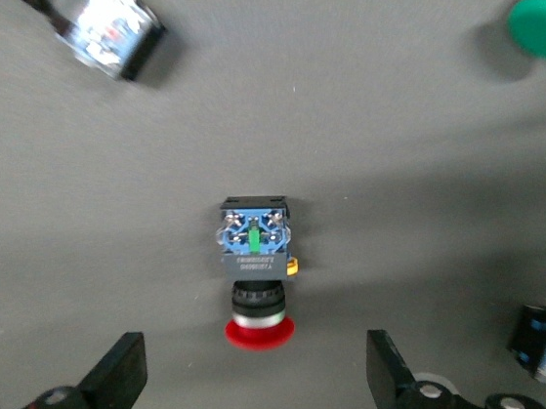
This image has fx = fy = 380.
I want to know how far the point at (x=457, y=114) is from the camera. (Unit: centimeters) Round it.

20 cm.

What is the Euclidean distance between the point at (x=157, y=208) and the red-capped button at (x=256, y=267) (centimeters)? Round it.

7 cm.

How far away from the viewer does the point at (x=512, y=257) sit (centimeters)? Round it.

22 cm.

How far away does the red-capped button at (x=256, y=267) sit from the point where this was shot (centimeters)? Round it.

20 cm.

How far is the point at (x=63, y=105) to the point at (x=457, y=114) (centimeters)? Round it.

21 cm.

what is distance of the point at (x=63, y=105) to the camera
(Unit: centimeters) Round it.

20 cm.

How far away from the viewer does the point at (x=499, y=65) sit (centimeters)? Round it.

20 cm.

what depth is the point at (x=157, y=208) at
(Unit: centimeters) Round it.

22 cm.

